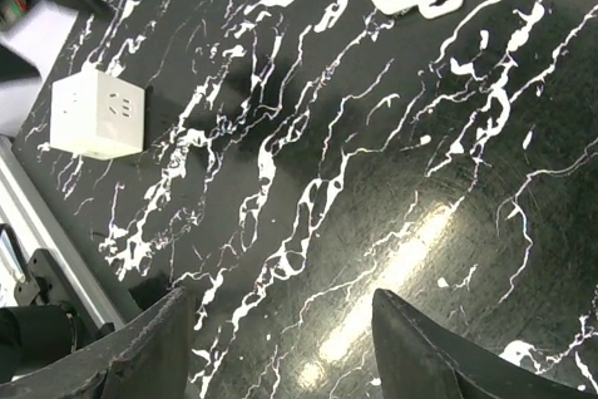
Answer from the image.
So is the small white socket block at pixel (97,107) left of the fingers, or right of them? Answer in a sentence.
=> Pretty sure it's left.
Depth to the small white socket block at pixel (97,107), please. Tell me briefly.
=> About 406mm from the camera.
